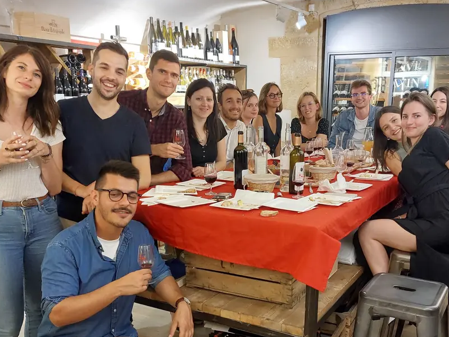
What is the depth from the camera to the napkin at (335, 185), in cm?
259.9
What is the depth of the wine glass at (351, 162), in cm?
309.4
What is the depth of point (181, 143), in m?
2.438
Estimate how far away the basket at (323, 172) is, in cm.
288.9
